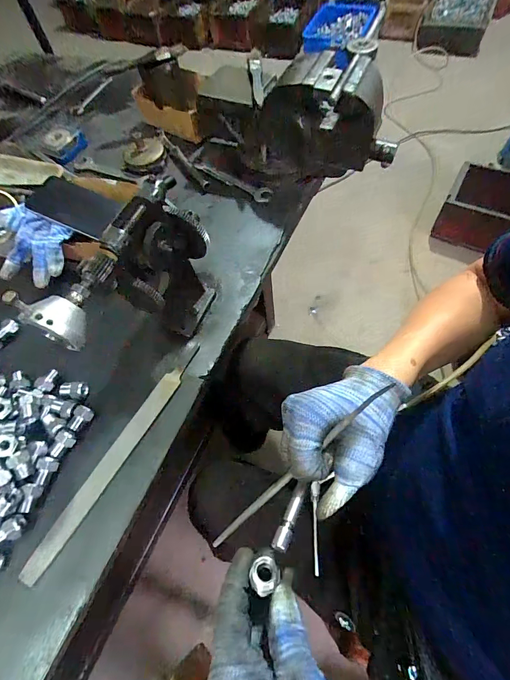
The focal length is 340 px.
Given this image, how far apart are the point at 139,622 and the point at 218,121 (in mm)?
1067

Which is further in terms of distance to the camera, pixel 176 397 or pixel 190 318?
pixel 190 318

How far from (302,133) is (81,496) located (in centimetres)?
59.8

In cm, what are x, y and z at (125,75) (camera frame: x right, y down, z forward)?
(-24.8, -50.9, 66.3)

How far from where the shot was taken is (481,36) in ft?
6.353

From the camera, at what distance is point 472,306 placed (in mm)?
344

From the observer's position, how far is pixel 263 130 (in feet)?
1.847

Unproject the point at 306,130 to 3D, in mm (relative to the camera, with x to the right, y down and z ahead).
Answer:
(82, -336, 549)

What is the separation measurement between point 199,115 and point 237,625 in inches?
27.33

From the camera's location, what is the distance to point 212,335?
478 millimetres

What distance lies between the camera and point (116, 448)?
1.338 ft

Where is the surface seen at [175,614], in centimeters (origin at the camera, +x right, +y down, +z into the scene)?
(-18.8, 64.7, 81.4)

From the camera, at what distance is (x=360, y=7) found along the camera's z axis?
195.9 cm

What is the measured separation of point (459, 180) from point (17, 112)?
135.4 centimetres

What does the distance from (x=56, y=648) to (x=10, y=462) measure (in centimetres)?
18.1

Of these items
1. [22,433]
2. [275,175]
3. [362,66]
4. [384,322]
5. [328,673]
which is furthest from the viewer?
[384,322]

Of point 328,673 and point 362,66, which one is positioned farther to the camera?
point 328,673

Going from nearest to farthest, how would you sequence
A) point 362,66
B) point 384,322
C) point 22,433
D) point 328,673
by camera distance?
point 22,433 → point 362,66 → point 328,673 → point 384,322

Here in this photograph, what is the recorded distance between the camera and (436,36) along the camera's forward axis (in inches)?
71.63

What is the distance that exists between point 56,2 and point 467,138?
6.846 feet

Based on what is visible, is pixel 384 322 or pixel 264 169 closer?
pixel 264 169

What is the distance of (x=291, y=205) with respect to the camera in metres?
0.642

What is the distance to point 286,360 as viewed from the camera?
0.576 meters
